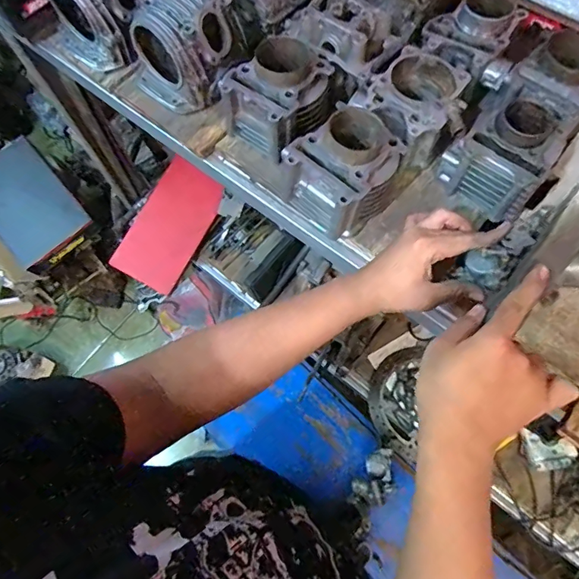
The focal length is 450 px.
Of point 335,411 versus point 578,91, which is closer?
point 578,91

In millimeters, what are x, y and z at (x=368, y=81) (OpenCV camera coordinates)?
(96, -253, 548)

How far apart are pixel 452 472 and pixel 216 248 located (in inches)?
34.07

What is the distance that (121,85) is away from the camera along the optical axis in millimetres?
631

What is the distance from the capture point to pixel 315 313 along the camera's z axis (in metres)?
0.467

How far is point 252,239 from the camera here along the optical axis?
43.79 inches

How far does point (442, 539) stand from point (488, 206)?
0.369 metres

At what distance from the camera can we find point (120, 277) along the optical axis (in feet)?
5.273

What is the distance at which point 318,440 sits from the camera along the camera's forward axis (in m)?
1.009

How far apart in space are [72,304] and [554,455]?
59.22 inches

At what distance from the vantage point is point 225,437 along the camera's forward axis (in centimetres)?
101.1

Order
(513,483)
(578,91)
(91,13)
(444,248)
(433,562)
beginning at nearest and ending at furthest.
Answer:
(433,562) < (444,248) < (578,91) < (91,13) < (513,483)

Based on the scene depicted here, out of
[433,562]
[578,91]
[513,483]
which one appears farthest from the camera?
[513,483]

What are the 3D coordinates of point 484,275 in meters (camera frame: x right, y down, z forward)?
(0.195, -0.014, 0.451)

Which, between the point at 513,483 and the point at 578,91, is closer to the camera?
the point at 578,91

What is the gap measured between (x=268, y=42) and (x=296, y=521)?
535 millimetres

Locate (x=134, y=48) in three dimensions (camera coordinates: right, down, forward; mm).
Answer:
(-200, -311, 583)

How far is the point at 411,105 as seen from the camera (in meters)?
0.535

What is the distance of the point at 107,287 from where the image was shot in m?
1.607

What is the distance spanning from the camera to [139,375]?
0.412m

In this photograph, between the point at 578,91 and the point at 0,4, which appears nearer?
the point at 578,91

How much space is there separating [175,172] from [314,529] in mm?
857

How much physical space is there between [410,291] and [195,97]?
0.370 metres
